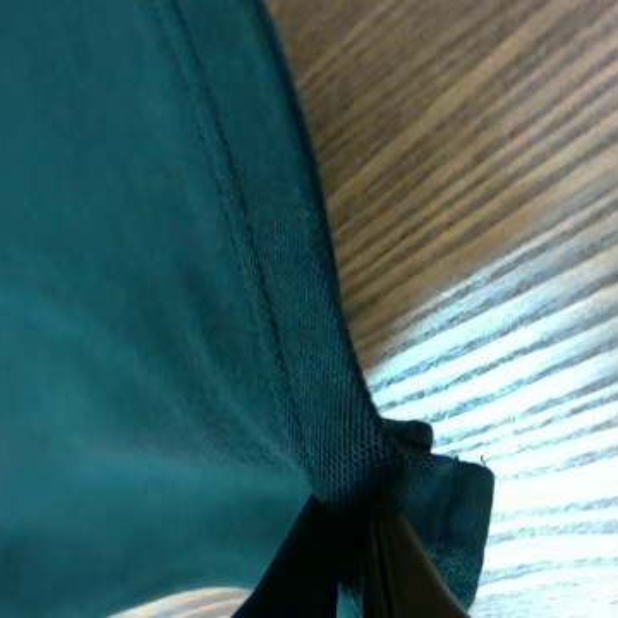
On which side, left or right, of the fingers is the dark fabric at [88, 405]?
left
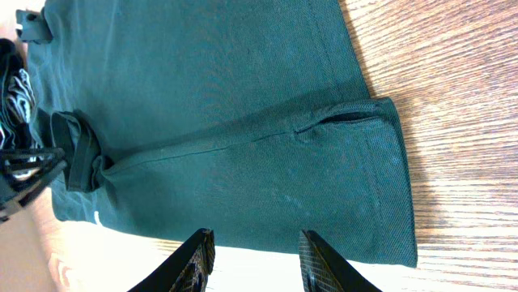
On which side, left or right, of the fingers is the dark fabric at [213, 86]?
left
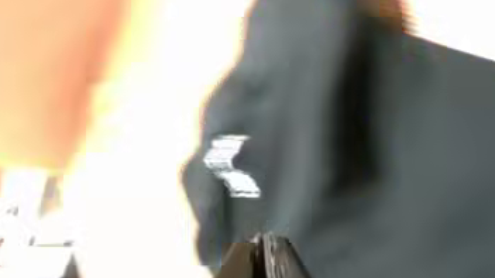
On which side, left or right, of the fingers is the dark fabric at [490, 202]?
right
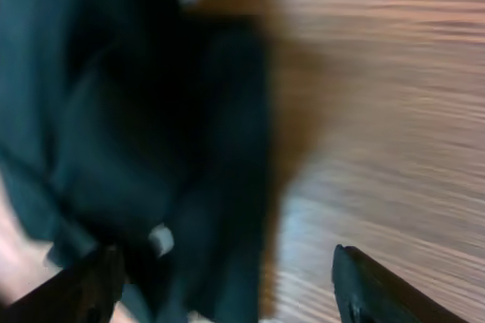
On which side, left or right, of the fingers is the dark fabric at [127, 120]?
left
